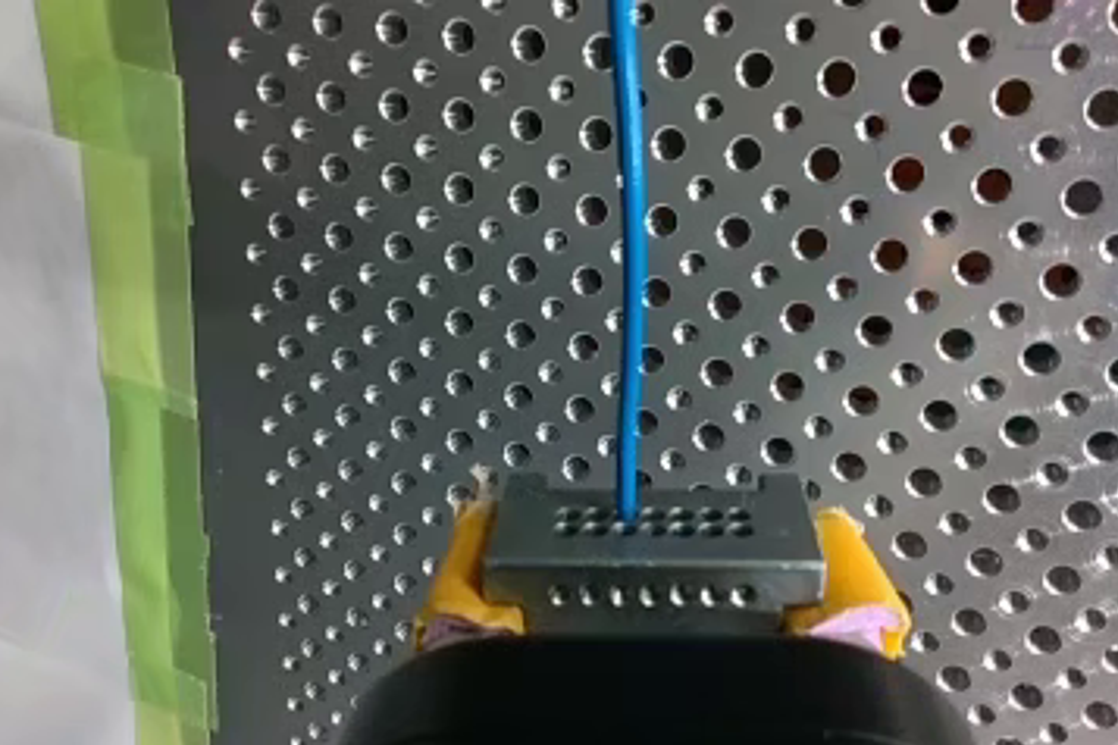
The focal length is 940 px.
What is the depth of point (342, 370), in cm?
30.5
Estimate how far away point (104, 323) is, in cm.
33.1
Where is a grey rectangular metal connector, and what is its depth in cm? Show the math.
Pixel: (703, 571)
Opposite edges: (490, 554), (818, 554)
Span in the image = 818 - 490 = 328 px
Physical span ~ 4.0 cm
Distance from the camera = focal length * physical span / span in the image = 940 * 4.0 / 328 = 11.5 cm
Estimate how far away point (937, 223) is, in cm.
23.8
